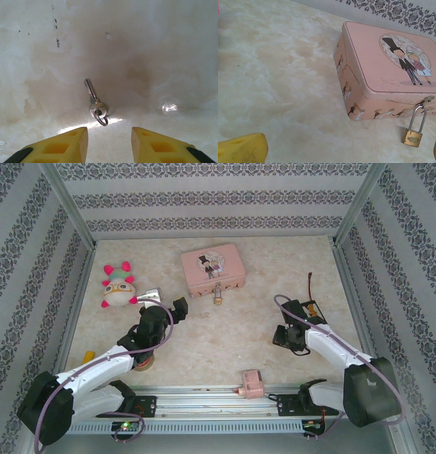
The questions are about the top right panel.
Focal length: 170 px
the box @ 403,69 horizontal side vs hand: right
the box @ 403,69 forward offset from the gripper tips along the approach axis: 205 mm
